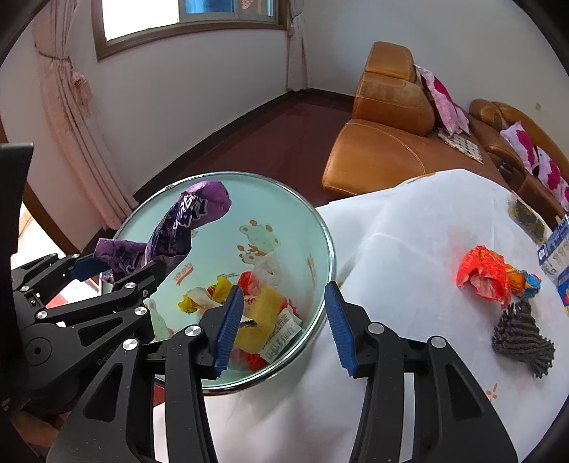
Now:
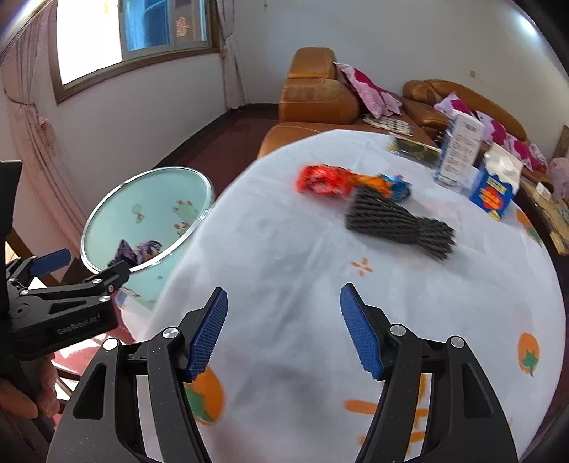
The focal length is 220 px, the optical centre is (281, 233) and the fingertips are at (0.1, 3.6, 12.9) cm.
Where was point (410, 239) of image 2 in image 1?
[530, 360]
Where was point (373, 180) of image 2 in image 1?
[517, 275]
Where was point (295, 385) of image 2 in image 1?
out of view
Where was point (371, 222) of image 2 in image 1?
[518, 349]
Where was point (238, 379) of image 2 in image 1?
out of view
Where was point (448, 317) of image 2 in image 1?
out of view
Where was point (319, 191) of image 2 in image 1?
[482, 294]
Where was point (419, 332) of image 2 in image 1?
out of view
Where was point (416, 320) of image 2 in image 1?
out of view
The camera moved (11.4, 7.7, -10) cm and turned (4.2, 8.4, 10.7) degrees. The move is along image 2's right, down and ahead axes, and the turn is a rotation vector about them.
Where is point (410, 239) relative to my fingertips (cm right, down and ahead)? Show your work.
Match in image 1: (530, 360)
Lens distortion: too large to triangulate
Depth by eye ≈ 19.7 cm
Right of the camera ≈ 13.2 cm
Down from the camera ≈ 0.6 cm
From the fingertips = (right, down, depth) - fingertips = (13.2, 0.6, 19.7) - (0.1, 3.6, 12.9) = (13.1, -3.0, 6.8) cm
Is that point where the fingertips would close? no
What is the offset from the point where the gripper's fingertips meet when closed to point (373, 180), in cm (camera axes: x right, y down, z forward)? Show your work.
Match in image 1: (517, 275)
Lens distortion: too large to triangulate
Depth by eye ≈ 25.6 cm
Right of the camera ≈ 11.7 cm
Down from the camera ≈ -6.8 cm
From the fingertips = (right, down, depth) - fingertips = (11.7, -6.8, 25.6) - (0.1, 3.6, 12.9) = (11.6, -10.4, 12.7) cm
Is that point where the fingertips would close? no
